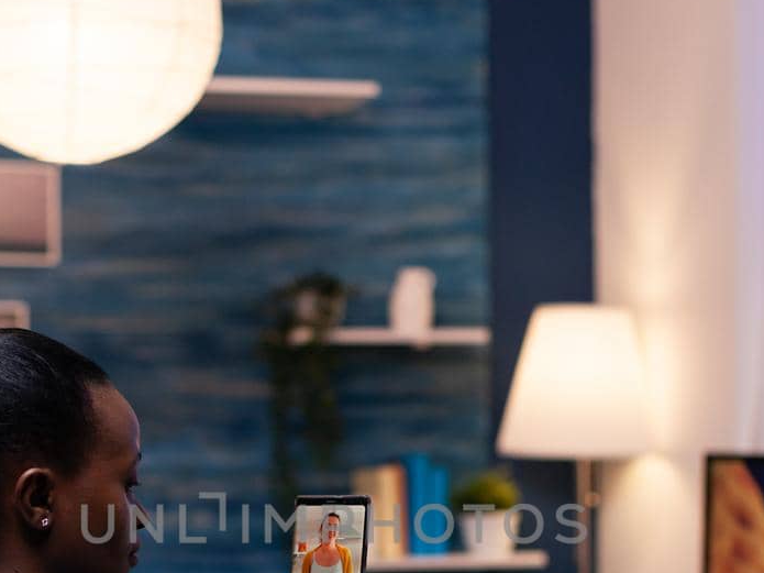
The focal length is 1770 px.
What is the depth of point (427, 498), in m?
4.141
